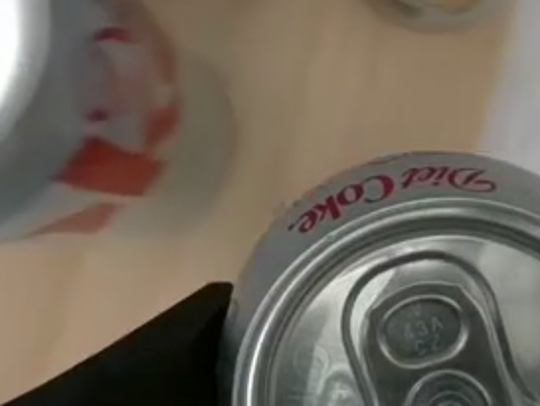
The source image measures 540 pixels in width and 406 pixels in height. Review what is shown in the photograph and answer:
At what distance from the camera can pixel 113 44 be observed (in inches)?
4.57

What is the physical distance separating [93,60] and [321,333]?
0.202ft

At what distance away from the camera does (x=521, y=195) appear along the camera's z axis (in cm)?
8.0

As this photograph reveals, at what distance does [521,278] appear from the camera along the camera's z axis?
0.079m

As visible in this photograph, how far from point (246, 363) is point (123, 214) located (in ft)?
0.248

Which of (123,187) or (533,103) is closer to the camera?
(123,187)

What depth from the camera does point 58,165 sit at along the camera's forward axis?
0.112 meters

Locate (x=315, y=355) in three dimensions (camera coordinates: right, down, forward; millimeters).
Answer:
(6, 20, 82)

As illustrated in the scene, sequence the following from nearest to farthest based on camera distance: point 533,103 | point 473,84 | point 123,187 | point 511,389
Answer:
1. point 511,389
2. point 123,187
3. point 473,84
4. point 533,103

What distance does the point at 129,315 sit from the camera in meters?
0.223

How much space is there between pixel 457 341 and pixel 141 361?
39 millimetres

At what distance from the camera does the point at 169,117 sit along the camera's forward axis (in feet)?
0.469

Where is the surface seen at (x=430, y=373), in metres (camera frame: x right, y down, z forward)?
(0.021, 0.022, 0.080)

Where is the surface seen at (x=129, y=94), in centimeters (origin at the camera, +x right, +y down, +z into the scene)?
(-2.5, -2.0, 12.2)

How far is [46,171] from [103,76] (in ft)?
0.061

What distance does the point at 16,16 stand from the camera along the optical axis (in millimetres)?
101

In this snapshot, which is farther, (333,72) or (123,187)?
(333,72)

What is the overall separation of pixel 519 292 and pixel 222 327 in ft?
0.141

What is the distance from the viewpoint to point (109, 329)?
0.224 meters

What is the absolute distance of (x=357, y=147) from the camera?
0.707 feet

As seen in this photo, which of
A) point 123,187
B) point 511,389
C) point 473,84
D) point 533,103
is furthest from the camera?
point 533,103

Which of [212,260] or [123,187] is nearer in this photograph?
[123,187]
